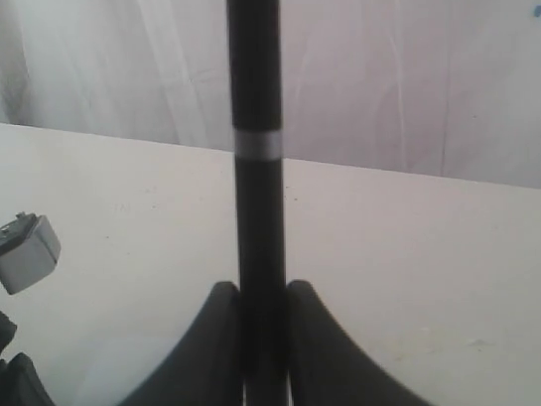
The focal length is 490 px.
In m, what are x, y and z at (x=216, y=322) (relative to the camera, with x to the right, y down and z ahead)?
(-0.011, 0.023, 0.096)

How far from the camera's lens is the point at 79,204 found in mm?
578

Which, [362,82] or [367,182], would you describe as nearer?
[367,182]

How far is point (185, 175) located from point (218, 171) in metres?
0.043

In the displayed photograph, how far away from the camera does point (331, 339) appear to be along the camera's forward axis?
8.9cm

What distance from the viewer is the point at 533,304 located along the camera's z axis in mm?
359

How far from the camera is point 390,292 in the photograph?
0.388 meters

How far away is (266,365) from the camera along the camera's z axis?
0.101 metres

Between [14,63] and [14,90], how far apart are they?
7.0cm

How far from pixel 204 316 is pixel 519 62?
0.517 meters

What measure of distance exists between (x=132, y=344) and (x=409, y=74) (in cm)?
42.1

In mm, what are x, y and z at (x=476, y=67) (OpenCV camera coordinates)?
(221, -145, 535)

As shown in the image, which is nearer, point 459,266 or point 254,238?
point 254,238

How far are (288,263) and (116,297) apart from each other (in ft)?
0.502

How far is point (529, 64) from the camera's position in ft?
1.663

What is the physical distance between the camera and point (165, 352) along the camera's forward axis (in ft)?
1.199

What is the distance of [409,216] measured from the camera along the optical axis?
0.465 m

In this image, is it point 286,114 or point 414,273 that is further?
point 286,114

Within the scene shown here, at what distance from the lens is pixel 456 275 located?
393 mm

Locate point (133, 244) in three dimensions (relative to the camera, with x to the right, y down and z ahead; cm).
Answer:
(-13.9, 4.2, 49.2)

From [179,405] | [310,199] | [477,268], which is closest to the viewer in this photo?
[179,405]

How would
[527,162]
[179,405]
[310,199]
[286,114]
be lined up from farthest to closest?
[286,114]
[527,162]
[310,199]
[179,405]
